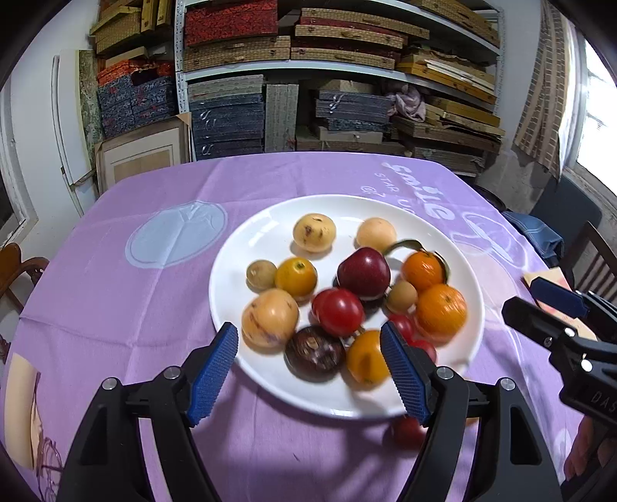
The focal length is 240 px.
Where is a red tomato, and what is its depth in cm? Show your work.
Position in the image: (341, 312)
Endpoints: (319, 292), (357, 329)
Size in the image = √((357 - 319)² + (329 - 292)²) = 53 px
Physical size ≈ 3.6 cm
Depth = focal length · physical size / size in the image = 240 · 3.6 / 53 = 16.3 cm
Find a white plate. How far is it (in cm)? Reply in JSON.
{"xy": [239, 255], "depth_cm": 22.6}
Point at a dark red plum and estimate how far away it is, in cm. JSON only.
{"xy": [363, 273], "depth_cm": 16.9}
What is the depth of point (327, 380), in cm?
15.7
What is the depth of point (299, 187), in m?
0.40
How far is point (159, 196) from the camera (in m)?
0.38
